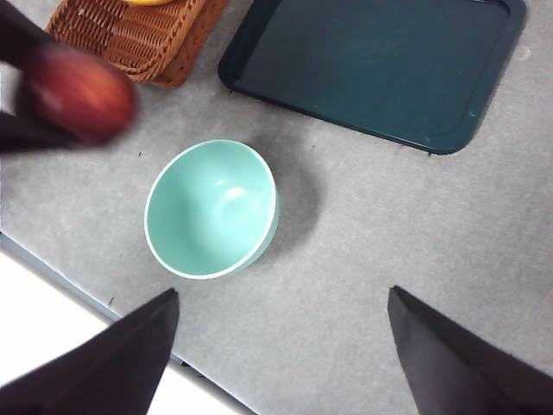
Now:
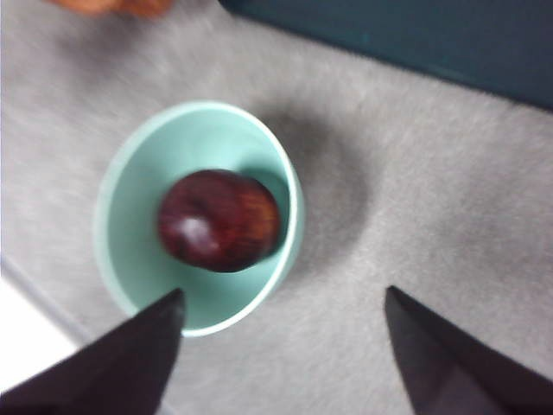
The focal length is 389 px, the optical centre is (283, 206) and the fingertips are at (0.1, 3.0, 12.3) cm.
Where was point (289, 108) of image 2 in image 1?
[268, 147]
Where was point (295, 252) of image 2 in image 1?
[271, 234]
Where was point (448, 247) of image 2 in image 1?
[366, 229]
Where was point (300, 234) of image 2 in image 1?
[275, 224]
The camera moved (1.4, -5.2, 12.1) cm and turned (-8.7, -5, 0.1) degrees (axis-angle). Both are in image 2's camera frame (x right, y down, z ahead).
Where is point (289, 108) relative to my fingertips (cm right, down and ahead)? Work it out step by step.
In image 1: (268, 147)
Lens distortion: small
Without the rotation = (268, 147) rotated by (8.7, 5, -0.1) degrees = (302, 85)
Shift in y = 85 - 108 = -23 px
Pixels from centre = 85 - 206 = -121 px
Depth = (focal length * move down - pixels from centre * move ahead) / shift = (389 * (-5.2) - (-121) * 12.1) / (-23) = (-2022.8 - (-1464.1)) / (-23) = -558.7 / (-23) = 24.3 cm
Right of the camera = (x - centre x) * depth / focal length = (289 - 283) * 24.3 / 389 = 0.4 cm
Down from the camera = (y - centre y) * depth / focal length = (108 - 206) * 24.3 / 389 = -6.1 cm
Offset = (right, down, depth) - fingertips = (0.4, -6.1, 24.3) - (0.1, 3.0, 12.3) = (0.3, -9.1, 12.0) cm
Would closing now pinch that exact spot? no
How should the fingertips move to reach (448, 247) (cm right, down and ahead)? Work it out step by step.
In image 1: (366, 229)
Lens distortion: small
Without the rotation = (366, 229) rotated by (8.7, 5, -0.1) degrees = (403, 169)
Shift in y = 169 - 247 = -78 px
Pixels from centre = 169 - 206 = -37 px
Depth = (focal length * move down - pixels from centre * move ahead) / shift = (389 * (-5.2) - (-37) * 12.1) / (-78) = (-2022.8 - (-447.7)) / (-78) = -1575.1 / (-78) = 20.2 cm
Right of the camera = (x - centre x) * depth / focal length = (448 - 283) * 20.2 / 389 = 8.6 cm
Down from the camera = (y - centre y) * depth / focal length = (247 - 206) * 20.2 / 389 = 2.1 cm
Offset = (right, down, depth) - fingertips = (8.6, 2.1, 20.2) - (0.1, 3.0, 12.3) = (8.5, -0.9, 7.9) cm
Would closing now pinch that exact spot? no
